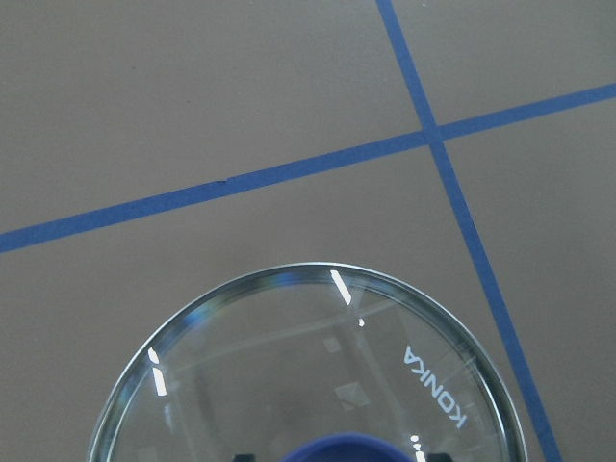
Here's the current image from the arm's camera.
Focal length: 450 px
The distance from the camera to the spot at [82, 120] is 9.9 inches.
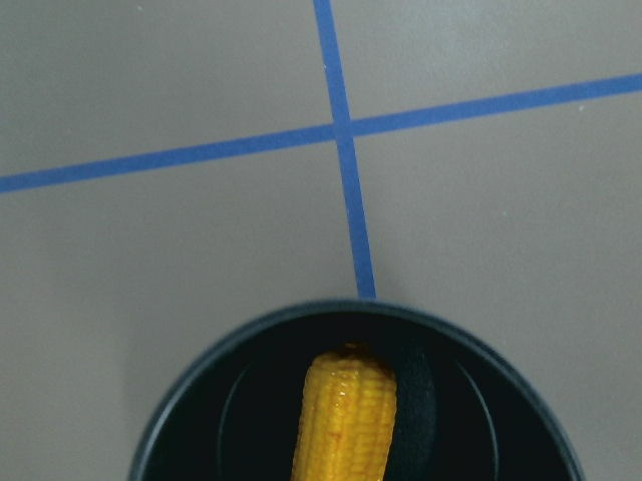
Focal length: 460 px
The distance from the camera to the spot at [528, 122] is 10.3 inches.
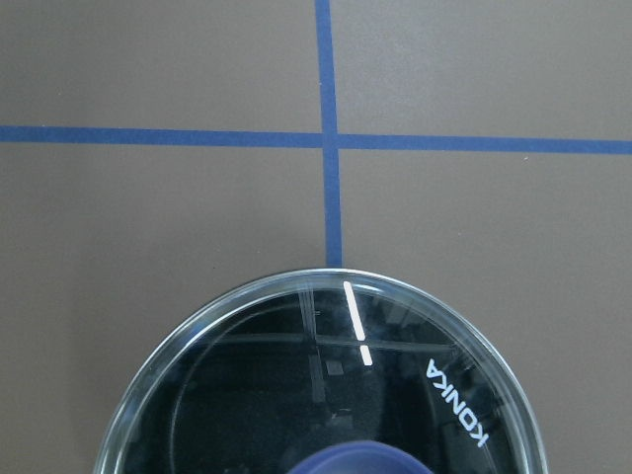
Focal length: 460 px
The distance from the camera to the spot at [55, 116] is 10.8 inches.
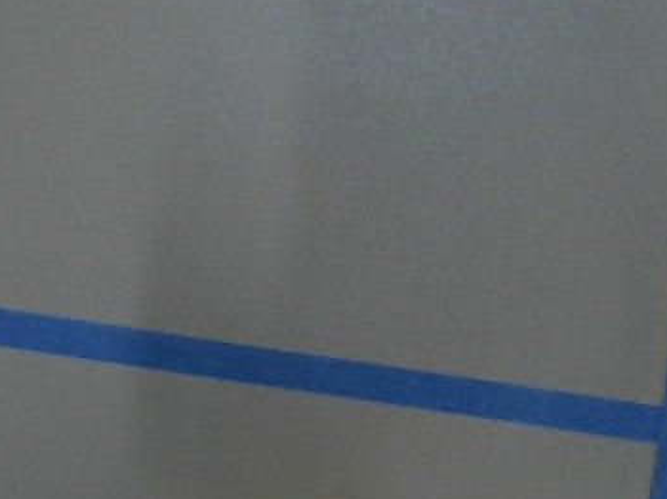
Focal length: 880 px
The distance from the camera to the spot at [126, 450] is 9.1 inches.
